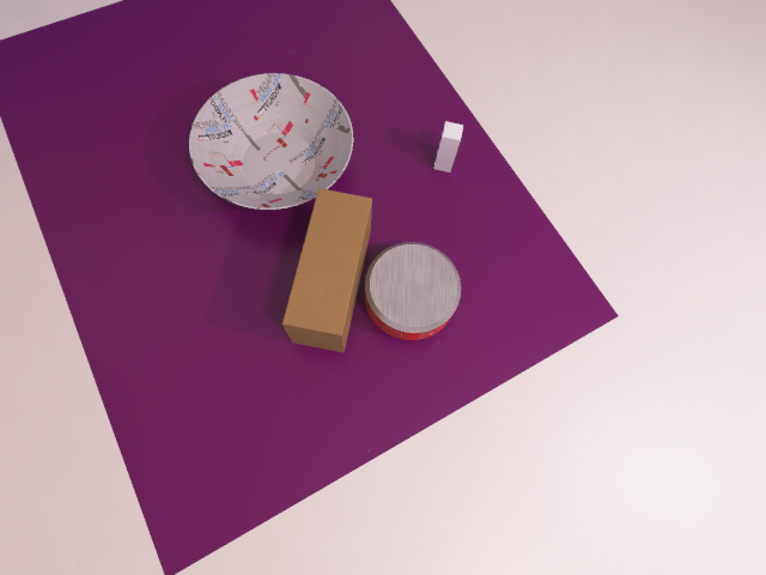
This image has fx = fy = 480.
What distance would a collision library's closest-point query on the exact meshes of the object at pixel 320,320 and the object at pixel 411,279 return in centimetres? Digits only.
0.6
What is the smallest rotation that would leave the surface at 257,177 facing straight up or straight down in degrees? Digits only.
0
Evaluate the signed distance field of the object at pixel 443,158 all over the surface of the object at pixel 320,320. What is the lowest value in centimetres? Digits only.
9.8
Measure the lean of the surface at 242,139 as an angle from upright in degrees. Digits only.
45
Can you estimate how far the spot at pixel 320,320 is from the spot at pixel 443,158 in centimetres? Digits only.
21.7
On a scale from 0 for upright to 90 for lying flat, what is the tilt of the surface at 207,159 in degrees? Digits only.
43
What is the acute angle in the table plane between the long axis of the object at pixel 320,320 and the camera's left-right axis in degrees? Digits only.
79
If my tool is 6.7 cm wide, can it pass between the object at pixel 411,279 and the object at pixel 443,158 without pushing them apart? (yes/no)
Yes.
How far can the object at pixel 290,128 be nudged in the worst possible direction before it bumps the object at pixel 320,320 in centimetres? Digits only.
0.4
